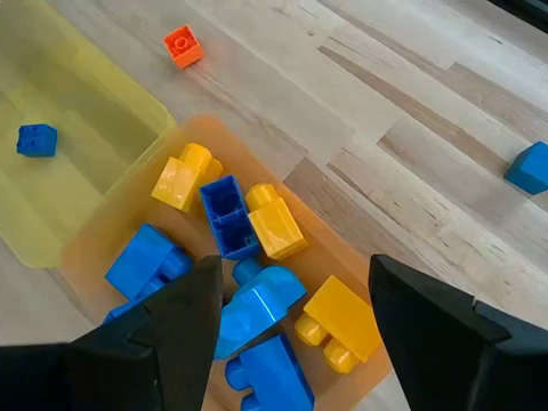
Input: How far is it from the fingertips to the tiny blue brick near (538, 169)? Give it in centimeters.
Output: 28.7 cm
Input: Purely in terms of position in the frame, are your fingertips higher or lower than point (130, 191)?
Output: lower
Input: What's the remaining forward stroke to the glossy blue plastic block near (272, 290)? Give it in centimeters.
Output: 15.9 cm
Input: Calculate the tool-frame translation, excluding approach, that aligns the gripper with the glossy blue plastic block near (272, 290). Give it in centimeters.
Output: 0.6 cm to the left and 11.2 cm down
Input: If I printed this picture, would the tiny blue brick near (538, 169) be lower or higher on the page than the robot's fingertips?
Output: higher
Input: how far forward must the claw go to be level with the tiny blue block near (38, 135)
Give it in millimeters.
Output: 306 mm
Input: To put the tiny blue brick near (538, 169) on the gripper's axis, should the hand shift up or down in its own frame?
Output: down
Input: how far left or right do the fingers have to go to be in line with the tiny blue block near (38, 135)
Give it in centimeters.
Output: 25.9 cm to the left
